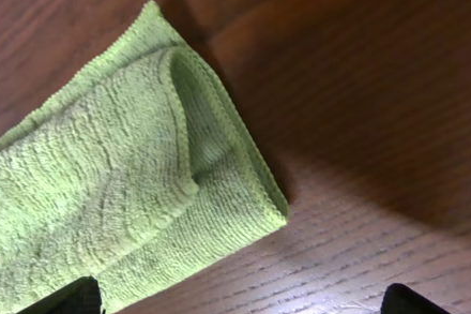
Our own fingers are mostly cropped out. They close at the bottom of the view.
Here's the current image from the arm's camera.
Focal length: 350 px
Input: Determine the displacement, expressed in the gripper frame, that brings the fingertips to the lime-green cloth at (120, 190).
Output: 50 mm left / 8 mm up / 58 mm forward
